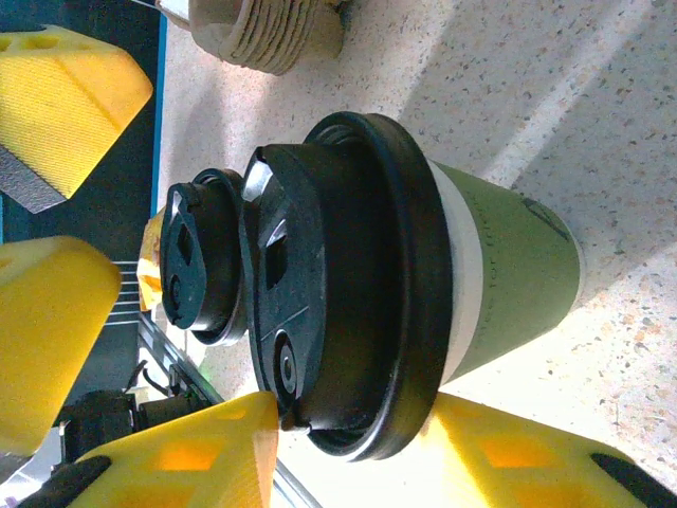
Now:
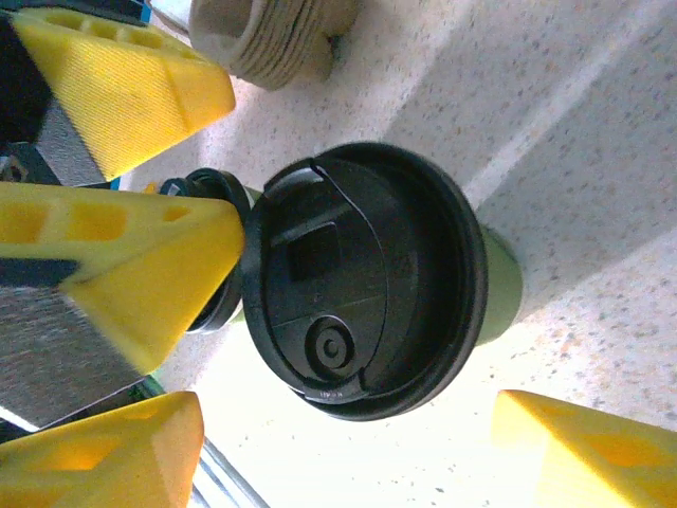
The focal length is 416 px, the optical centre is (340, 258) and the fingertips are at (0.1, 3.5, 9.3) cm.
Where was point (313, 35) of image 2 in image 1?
[316, 7]
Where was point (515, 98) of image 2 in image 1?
[554, 40]
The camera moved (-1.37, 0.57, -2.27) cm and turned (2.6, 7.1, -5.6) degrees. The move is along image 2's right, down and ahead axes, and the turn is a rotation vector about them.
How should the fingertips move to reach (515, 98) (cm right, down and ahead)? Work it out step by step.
Match in image 1: (554, 40)
Lens distortion: small, but the parallax is too slight for a reliable depth
Estimated depth ≈ 21.9 cm
Right of the camera ≈ 9.4 cm
Down from the camera ≈ -8.5 cm
From the fingertips = (right, down, depth) - fingertips = (9.4, -8.5, 21.9) - (0.1, 3.5, 9.3) = (9.3, -12.0, 12.6) cm
Between the fingers? no
